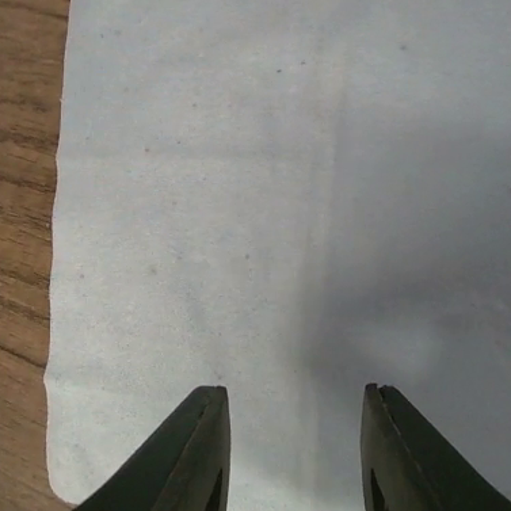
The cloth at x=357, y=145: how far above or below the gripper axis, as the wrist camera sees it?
3.8cm up.
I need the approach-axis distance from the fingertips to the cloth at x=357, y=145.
Roughly 4.2cm.
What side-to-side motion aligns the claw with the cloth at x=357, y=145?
1.4cm to the right.
